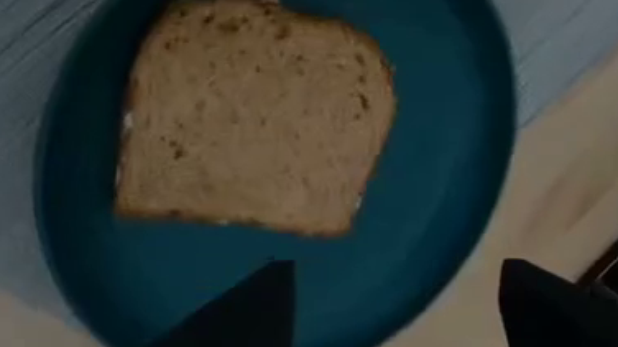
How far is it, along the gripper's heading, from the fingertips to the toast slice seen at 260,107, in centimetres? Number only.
11.0
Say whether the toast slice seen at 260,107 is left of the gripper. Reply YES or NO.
YES.
